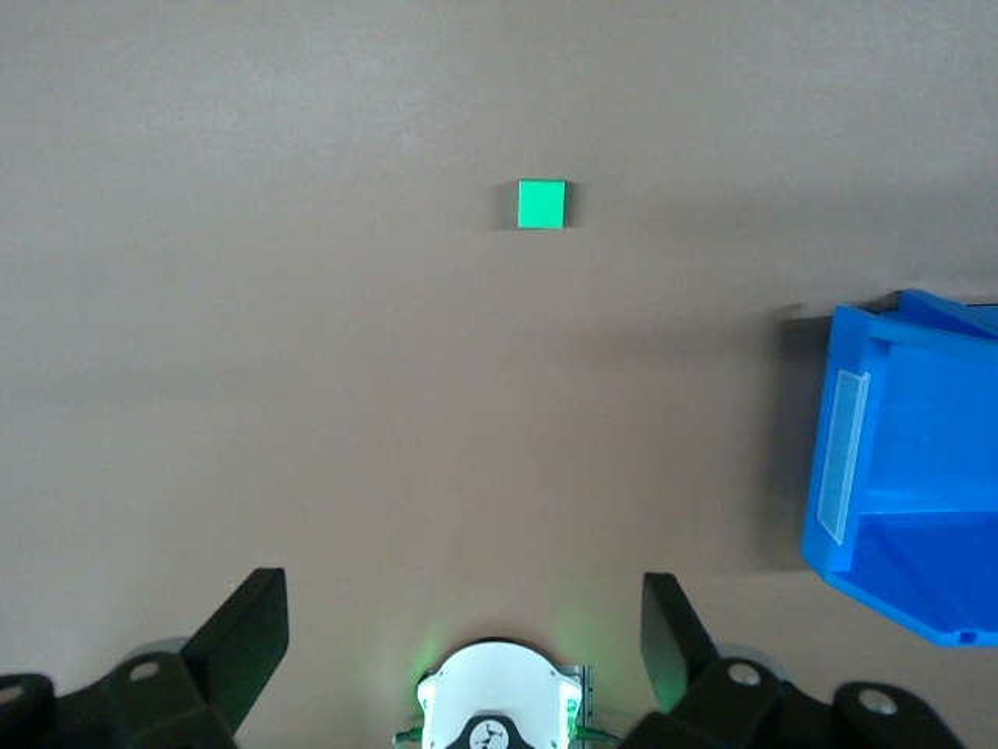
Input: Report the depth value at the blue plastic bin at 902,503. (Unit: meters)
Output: 0.579 m
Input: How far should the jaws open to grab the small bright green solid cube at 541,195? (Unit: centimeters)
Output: 3.6 cm
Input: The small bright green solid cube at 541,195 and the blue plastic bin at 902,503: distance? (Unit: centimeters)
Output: 45.5 cm
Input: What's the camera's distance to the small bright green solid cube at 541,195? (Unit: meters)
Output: 0.466 m
